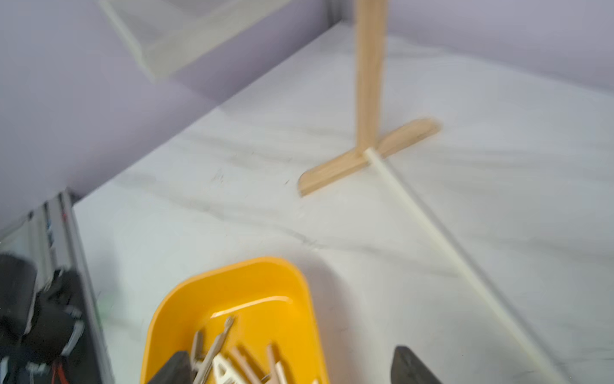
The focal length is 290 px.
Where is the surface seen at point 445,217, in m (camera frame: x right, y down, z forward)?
(0.165, 0.030, 0.361)

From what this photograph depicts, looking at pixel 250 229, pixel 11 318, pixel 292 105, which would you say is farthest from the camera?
pixel 292 105

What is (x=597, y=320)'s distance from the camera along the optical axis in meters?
0.27

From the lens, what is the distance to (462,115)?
0.46 m

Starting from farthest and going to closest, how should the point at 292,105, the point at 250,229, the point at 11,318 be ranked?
the point at 292,105, the point at 250,229, the point at 11,318

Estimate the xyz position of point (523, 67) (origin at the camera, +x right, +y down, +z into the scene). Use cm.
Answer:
(34.6, -18.5, 49.4)

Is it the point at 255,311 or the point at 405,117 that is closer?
the point at 255,311

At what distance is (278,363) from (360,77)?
296 mm

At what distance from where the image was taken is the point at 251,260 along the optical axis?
0.30 metres

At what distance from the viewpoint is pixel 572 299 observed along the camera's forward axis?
0.941ft

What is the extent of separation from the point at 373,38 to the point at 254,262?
9.65 inches

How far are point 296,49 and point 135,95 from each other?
0.39 metres

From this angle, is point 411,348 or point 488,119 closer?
point 411,348

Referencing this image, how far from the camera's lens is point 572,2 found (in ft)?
1.41

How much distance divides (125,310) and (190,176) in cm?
22.0

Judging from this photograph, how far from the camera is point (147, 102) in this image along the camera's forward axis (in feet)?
1.86

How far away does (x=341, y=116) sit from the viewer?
512mm

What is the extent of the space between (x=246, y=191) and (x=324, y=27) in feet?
1.71

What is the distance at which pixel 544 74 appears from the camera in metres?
0.47

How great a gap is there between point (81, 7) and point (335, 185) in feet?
1.55

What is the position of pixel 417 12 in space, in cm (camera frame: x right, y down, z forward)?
(21.8, -33.5, 60.6)

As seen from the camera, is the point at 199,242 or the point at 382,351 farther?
the point at 199,242

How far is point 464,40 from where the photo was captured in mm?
569
